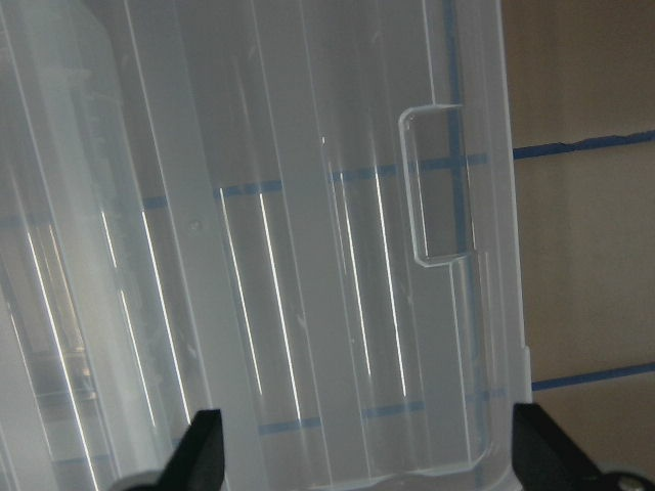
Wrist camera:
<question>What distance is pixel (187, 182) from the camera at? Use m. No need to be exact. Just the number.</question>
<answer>0.42</answer>
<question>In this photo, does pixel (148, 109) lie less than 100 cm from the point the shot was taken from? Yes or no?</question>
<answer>Yes</answer>
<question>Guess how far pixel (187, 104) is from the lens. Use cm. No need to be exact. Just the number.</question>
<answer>41</answer>
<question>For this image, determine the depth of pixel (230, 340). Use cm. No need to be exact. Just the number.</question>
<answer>45</answer>
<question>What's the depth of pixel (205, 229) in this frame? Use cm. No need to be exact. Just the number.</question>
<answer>43</answer>
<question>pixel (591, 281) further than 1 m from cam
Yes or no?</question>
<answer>No</answer>
